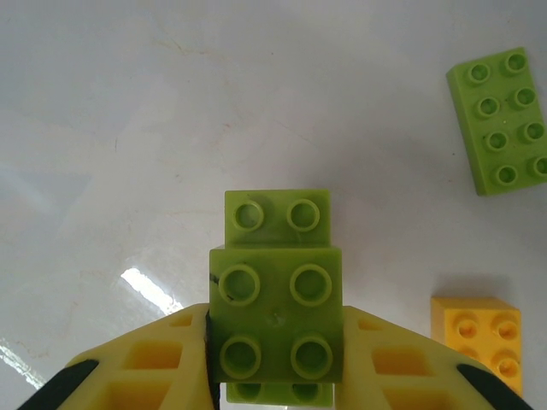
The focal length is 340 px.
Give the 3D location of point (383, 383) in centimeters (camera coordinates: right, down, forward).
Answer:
(1.9, 3.1, 5.8)

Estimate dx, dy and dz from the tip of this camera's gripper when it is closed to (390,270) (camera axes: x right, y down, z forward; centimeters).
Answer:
(5.9, 0.0, 7.6)

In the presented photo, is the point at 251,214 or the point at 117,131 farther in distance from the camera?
the point at 117,131

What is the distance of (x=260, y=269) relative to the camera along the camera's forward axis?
0.081 meters

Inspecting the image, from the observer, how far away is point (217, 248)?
0.083 m

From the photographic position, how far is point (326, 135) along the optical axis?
17.3 cm

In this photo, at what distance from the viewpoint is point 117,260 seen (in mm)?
188

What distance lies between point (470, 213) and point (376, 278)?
0.184 ft

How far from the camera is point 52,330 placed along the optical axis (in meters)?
0.194

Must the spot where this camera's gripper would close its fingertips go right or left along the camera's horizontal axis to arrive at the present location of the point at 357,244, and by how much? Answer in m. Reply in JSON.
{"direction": "right", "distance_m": 0.043}

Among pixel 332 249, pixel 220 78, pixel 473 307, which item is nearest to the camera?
pixel 332 249

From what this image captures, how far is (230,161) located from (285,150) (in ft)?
0.099

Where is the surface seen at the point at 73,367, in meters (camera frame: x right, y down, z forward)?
(-0.037, 0.030, 0.062)

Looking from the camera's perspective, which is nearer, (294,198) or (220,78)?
(294,198)

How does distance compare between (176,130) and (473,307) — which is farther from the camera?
(176,130)

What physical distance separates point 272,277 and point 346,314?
0.022 metres

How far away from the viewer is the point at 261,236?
0.297 feet

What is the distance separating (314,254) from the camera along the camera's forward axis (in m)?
0.080

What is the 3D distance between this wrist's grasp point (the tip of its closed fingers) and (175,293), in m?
0.107

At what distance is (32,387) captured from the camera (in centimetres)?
19.6

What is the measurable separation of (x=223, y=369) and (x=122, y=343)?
0.86 inches

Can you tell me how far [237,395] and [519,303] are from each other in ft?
0.495

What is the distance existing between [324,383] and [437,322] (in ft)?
0.356

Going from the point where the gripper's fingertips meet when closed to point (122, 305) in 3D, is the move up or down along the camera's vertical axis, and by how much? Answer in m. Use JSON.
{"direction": "down", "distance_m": 0.023}

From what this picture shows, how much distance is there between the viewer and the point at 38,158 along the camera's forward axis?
19.4 centimetres

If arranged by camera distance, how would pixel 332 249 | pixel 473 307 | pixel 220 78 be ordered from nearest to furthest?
pixel 332 249, pixel 473 307, pixel 220 78

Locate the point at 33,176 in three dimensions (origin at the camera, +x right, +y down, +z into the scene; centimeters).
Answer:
(-13.9, -1.7, 19.4)
